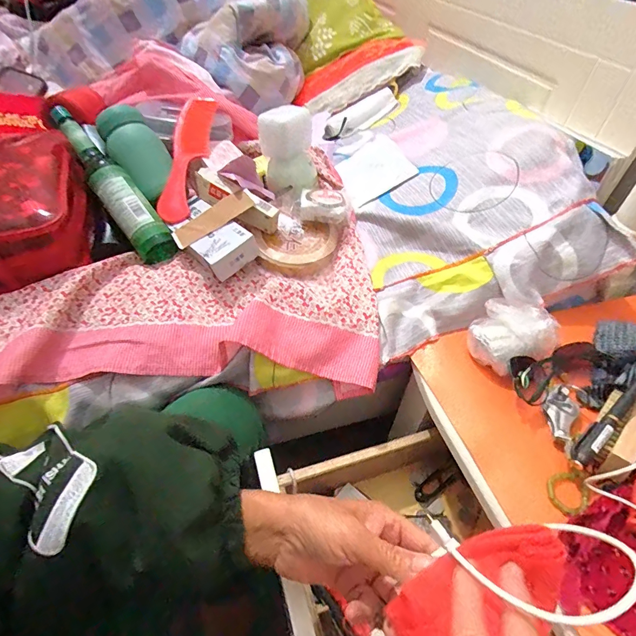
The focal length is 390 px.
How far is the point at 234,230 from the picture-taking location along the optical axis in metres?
0.467

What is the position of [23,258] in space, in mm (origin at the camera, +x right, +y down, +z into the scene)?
(-335, -68, 442)

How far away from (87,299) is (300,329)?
0.249 metres

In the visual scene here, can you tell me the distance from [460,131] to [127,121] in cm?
48.6

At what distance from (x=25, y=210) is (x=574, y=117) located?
759 millimetres

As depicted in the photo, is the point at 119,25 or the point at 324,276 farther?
the point at 119,25

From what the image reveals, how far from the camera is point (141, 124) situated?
0.553 meters

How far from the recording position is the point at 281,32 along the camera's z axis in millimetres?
779

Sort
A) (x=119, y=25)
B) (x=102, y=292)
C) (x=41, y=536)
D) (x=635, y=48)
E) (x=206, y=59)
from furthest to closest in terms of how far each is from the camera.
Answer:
(x=119, y=25)
(x=206, y=59)
(x=635, y=48)
(x=102, y=292)
(x=41, y=536)

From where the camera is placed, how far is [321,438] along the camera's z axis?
2.008 feet

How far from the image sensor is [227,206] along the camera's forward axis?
49.2 cm

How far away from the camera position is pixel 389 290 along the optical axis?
490mm

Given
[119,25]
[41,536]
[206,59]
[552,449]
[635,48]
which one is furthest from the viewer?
[119,25]

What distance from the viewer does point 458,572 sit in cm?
23.5

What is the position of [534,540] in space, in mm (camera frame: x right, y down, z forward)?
(137, 140, 246)

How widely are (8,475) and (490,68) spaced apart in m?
0.883

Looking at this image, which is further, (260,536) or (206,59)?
(206,59)

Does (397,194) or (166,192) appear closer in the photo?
(166,192)

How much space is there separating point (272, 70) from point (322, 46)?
258mm

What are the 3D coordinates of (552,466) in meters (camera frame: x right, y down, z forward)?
(0.218, 0.138, 0.360)

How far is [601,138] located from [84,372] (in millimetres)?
732

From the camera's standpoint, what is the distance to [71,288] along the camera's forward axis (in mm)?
431

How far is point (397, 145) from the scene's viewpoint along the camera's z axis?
2.104ft
